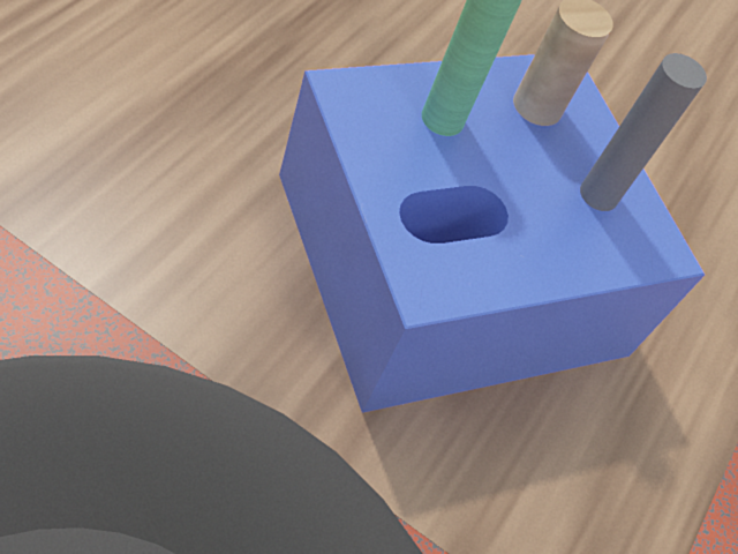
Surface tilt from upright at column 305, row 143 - 0°
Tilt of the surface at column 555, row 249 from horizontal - 0°
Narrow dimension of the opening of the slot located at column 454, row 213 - 1.8 centimetres
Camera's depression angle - 54°
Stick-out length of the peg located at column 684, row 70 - 5.1 centimetres
